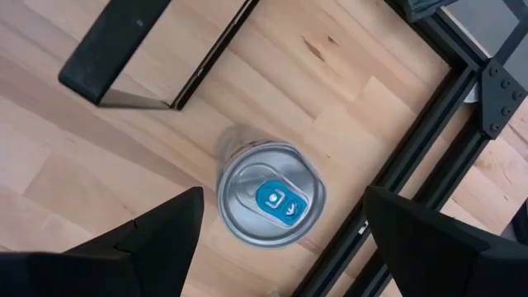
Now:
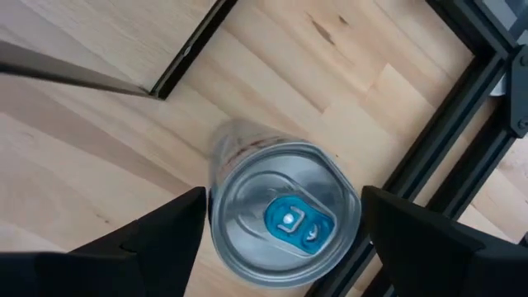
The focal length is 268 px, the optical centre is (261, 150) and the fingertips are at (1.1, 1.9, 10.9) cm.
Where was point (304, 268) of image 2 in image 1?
[285, 236]
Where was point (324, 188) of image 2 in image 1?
[300, 177]
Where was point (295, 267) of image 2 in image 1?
[279, 235]
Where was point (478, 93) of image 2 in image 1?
[453, 100]
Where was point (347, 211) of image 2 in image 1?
[317, 195]
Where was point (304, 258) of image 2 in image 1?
[285, 228]
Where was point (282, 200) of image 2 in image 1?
[269, 184]
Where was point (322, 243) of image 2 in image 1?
[298, 218]
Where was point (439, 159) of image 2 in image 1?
[419, 159]
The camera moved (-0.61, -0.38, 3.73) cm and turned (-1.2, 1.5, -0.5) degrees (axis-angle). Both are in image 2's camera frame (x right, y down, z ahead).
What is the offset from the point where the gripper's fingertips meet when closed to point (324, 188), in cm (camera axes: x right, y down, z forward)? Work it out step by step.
Match in image 1: (300, 177)
Lens distortion: small
Without the rotation = (300, 177) rotated by (1.2, -1.5, 0.5) degrees = (293, 172)
Parallax in x = 293 - 324 = -31 px
Pixels from centre = 293 - 261 = 32 px
Depth = (focal length * move right - pixels from centre * move ahead) / parallax = (268 * (-0.61) - 32 * 3.73) / (-31) = (-163.48 - 119.36) / (-31) = -282.84 / (-31) = 9.1 cm
Right of the camera = (x - centre x) * depth / focal length = (324 - 261) * 9.1 / 268 = 2.1 cm
Down from the camera = (y - centre y) * depth / focal length = (188 - 150) * 9.1 / 268 = 1.3 cm
From the fingertips = (right, down, depth) - fingertips = (2.1, 1.3, 9.1) - (1.1, 1.9, 10.9) = (1.0, -0.6, -1.8) cm
Is that point where the fingertips would close? maybe
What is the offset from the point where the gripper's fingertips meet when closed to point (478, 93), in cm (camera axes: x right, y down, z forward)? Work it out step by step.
Match in image 1: (453, 100)
Lens distortion: small
Without the rotation = (453, 100) rotated by (1.2, -1.5, 0.5) degrees = (444, 97)
Parallax in x = 444 - 478 = -34 px
Pixels from centre = 444 - 261 = 183 px
Depth = (focal length * move right - pixels from centre * move ahead) / parallax = (268 * (-0.61) - 183 * 3.73) / (-34) = (-163.48 - 682.59) / (-34) = -846.07 / (-34) = 24.9 cm
Right of the camera: about 20.5 cm
Down from the camera: about -5.4 cm
From the fingertips = (right, down, depth) - fingertips = (20.5, -5.4, 24.9) - (1.1, 1.9, 10.9) = (19.4, -7.3, 14.0) cm
Is that point where the fingertips would close? no
